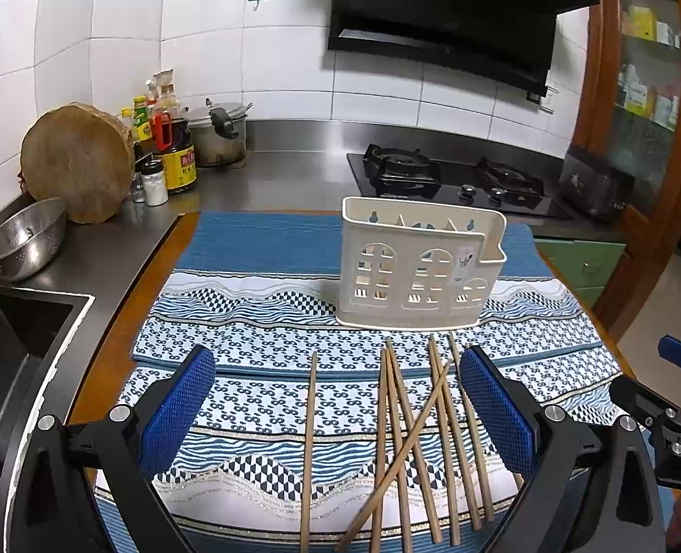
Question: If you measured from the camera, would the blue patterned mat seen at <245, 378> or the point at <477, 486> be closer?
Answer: The point at <477, 486>

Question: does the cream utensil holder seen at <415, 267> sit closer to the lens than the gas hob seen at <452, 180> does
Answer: Yep

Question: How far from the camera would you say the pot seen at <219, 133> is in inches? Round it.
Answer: 30 in

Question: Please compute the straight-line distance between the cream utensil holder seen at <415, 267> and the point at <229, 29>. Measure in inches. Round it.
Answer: 41 in

